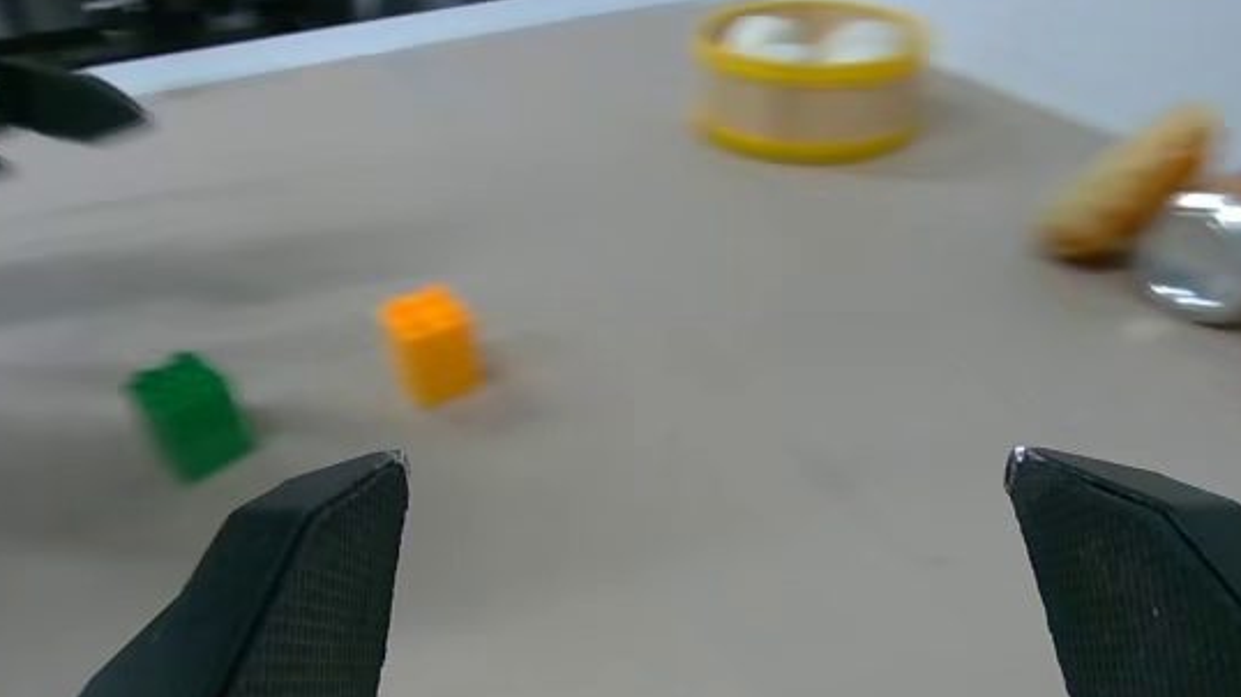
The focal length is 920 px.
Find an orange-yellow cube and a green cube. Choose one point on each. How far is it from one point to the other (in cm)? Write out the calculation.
Orange-yellow cube: pixel (427, 326), depth ≈ 38.0 cm
Green cube: pixel (197, 421), depth ≈ 35.2 cm
Difference across the image ≈ 9.2 cm
Depth difference = 38.0 − 35.2 = 2.8 cm
Distance = √(difference across the image² + depth difference²) = √(9.2² + 2.8²) = 9.6 cm
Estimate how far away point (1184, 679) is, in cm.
7.1
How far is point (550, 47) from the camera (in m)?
0.812
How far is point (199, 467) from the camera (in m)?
0.360
